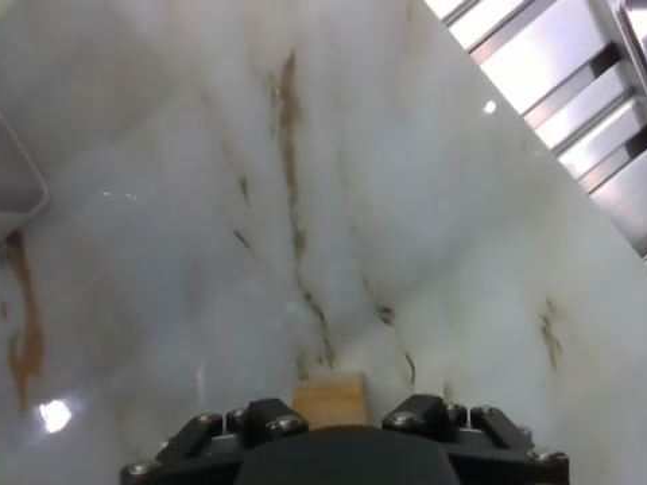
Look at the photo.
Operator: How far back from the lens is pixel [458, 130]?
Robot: 0.277 meters.
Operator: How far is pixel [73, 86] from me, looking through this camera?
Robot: Roughly 0.292 meters from the viewpoint.
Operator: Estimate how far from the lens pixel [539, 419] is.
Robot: It's about 0.275 meters away.
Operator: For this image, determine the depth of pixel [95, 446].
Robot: Roughly 0.292 meters from the viewpoint.
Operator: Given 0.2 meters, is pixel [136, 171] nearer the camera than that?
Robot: no
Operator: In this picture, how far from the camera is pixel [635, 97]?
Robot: That's 0.272 meters.
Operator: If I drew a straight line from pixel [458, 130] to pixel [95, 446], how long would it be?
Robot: It's about 0.224 meters.
